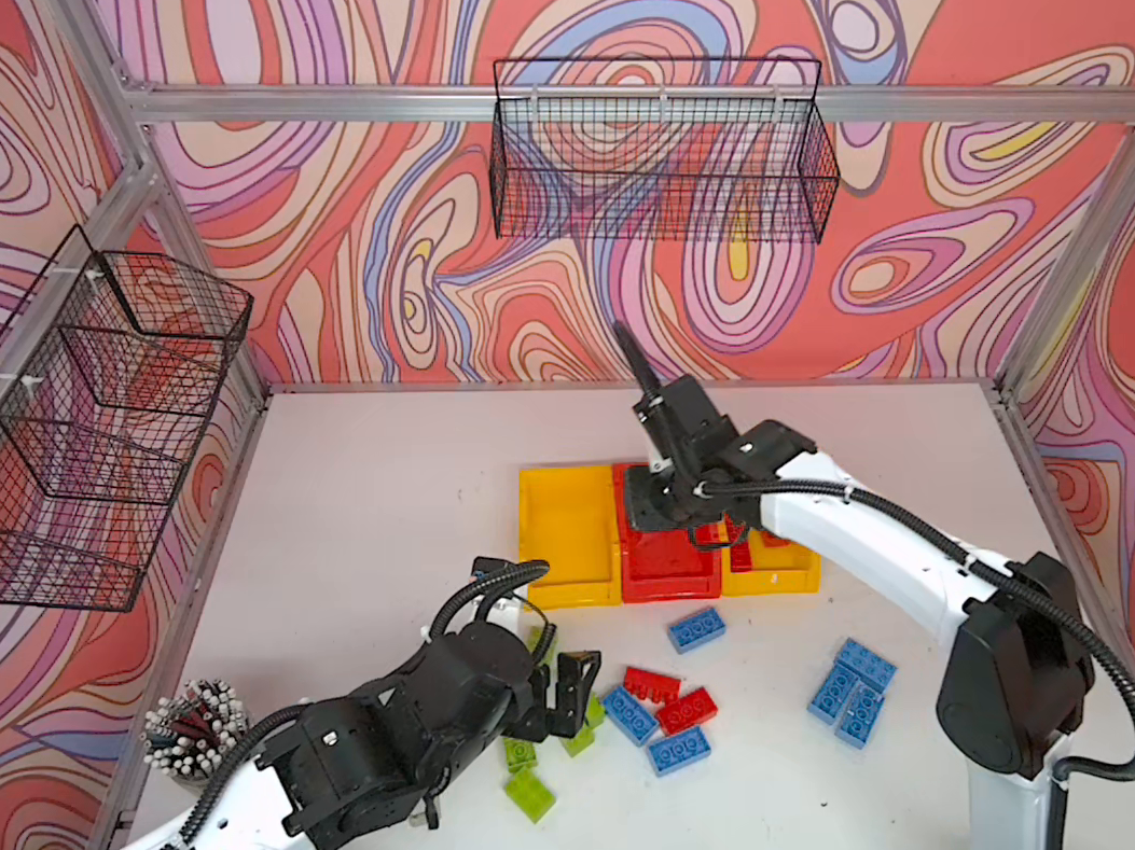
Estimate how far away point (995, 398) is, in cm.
126.9
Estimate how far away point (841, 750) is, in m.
0.879
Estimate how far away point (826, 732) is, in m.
0.884
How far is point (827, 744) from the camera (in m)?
0.880
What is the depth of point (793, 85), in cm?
94.0
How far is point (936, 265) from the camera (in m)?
1.138
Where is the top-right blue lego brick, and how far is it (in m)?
(858, 663), 0.926 m
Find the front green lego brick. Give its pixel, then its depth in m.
(536, 799), 0.826 m
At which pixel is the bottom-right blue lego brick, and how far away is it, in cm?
(858, 720), 88.3 cm
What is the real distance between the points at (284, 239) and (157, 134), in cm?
18.8
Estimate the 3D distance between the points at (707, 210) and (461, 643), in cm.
74.9
